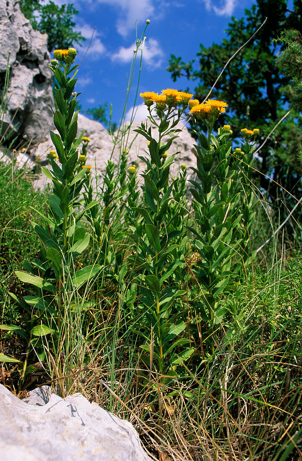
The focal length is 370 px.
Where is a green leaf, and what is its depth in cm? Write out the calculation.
Position in the image: (35, 281)
Endpoints: (14, 272), (55, 289)
Span in the image = sqrt((55 - 14)^2 + (289 - 272)^2) = 44 px
True span ≈ 6.1 cm
Distance = focal length * true span / span in the image = 370 * 6.1 / 44 = 51.3 cm
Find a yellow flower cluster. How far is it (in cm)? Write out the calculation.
Position in the image: (166, 98)
Endpoints: (141, 97), (192, 97)
Span in the image = 192 - 141 = 51 px
True span ≈ 6.7 cm
Distance = focal length * true span / span in the image = 370 * 6.7 / 51 = 48.6 cm
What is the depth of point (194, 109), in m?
0.500
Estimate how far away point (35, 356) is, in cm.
53.4
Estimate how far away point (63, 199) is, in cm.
49.5
